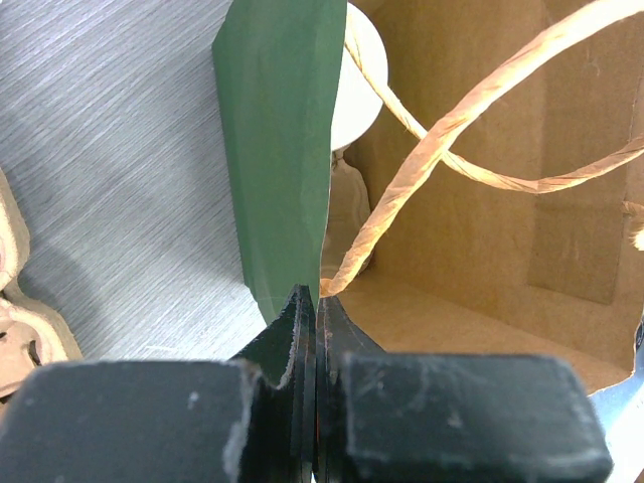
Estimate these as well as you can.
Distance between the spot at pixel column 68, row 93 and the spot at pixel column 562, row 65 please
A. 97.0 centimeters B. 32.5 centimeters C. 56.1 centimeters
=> B.
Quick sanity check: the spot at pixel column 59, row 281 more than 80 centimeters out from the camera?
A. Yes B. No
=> B.
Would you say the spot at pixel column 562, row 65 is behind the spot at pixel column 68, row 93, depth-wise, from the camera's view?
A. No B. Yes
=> A.
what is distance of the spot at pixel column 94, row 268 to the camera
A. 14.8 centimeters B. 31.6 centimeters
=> B.
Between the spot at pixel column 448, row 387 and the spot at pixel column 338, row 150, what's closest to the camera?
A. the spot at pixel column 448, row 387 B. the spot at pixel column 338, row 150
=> A.
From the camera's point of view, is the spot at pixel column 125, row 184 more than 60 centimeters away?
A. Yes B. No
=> B.
